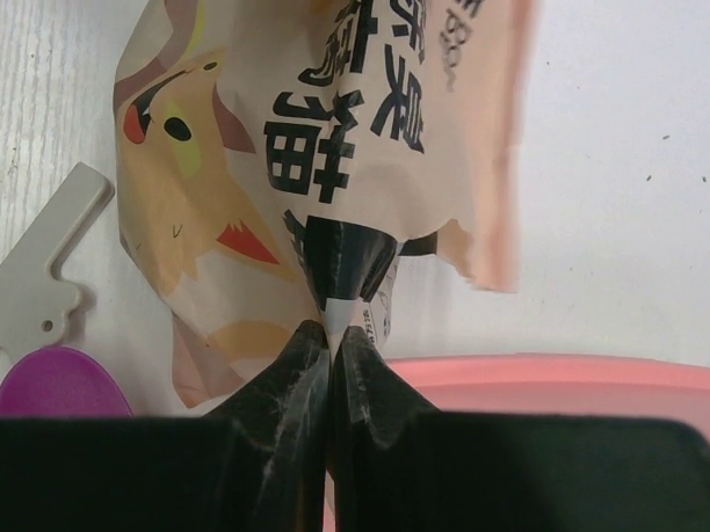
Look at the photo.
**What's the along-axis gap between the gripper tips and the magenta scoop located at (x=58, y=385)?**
1.8 cm

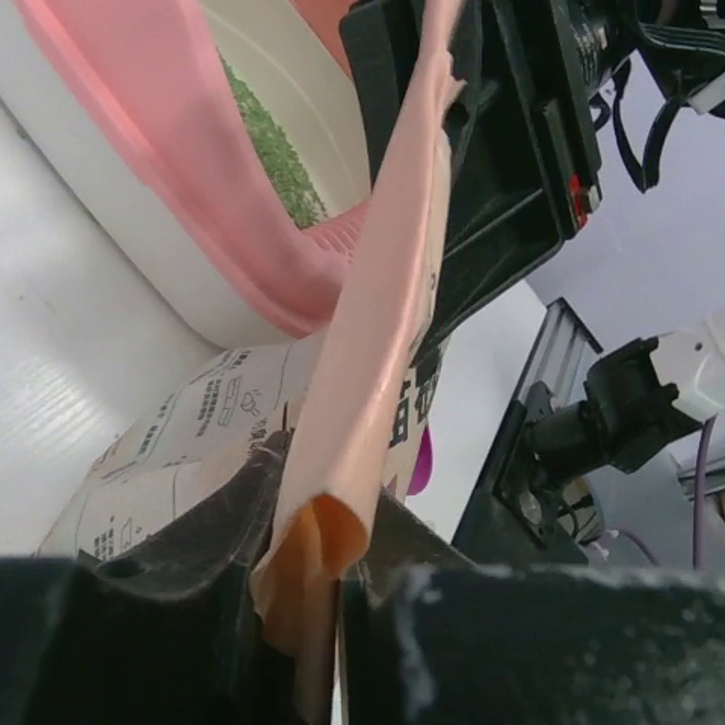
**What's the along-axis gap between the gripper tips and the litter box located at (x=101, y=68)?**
24.6 cm

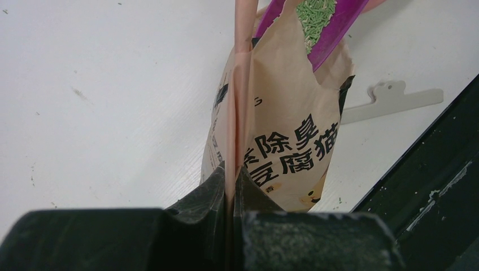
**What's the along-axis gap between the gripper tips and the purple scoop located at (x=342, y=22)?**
10.0 cm

